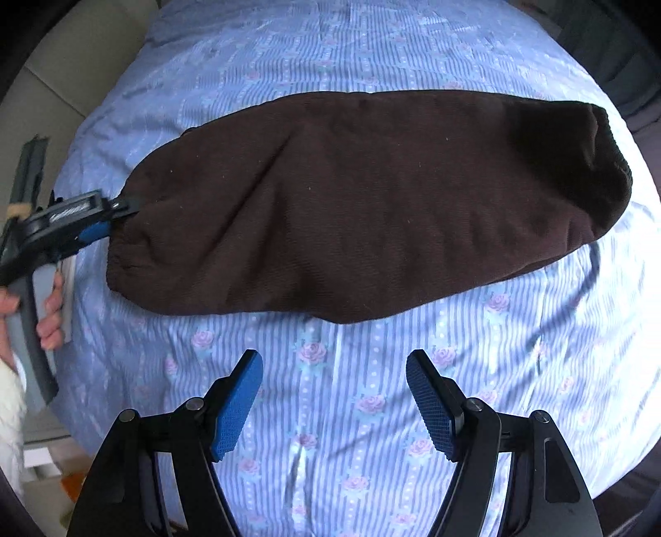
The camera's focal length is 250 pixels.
Q: Let me know the depth of the spot at <290, 139>. Measure in inches. Roughly is fine. Leave out the unit.
A: 7
Q: Which of the spot at <279, 162> and the spot at <219, 393> is at the front, depth-wise?
A: spot at <219, 393>
Q: How far does the spot at <290, 139> sit from the spot at <381, 454>? Measure in inches. Roughly is fine. Leave out the unit.
A: 11
